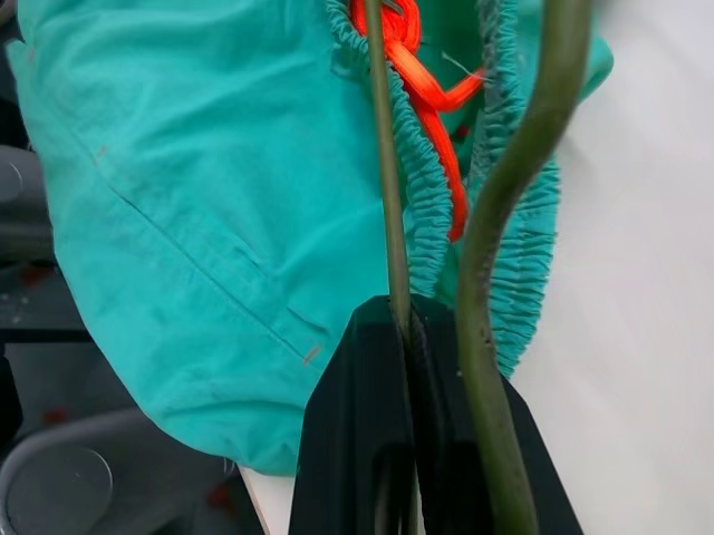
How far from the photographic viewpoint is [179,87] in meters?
0.183

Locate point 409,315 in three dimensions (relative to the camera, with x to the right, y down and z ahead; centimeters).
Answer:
(1.1, 0.9, 8.2)

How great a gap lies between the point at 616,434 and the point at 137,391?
0.184 metres

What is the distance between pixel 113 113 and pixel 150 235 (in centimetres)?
5.8

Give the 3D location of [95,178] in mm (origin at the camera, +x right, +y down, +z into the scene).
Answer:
(-105, -36, 179)

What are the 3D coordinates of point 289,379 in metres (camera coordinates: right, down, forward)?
(-0.021, 0.039, 0.153)

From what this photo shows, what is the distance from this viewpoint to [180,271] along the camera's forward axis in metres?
0.168

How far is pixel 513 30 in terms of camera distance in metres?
0.109

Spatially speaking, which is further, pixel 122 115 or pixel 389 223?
pixel 122 115

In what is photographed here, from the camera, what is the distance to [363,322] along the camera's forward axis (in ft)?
0.254

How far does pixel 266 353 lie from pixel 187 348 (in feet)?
0.098

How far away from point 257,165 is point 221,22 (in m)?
0.066

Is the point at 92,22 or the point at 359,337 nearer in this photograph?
the point at 359,337

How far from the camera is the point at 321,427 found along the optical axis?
0.207 ft

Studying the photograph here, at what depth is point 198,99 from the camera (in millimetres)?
181

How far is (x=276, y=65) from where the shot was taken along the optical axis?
18.7 cm

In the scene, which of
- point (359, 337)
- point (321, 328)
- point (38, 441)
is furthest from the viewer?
point (38, 441)

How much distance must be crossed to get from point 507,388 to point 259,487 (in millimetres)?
123

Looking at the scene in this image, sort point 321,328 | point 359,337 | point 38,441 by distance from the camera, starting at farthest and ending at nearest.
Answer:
point 38,441, point 321,328, point 359,337

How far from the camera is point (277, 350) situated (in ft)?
0.512

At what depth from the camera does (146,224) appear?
17.3 cm

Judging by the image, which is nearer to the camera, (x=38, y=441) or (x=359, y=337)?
(x=359, y=337)

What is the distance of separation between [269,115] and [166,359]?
4.15 inches
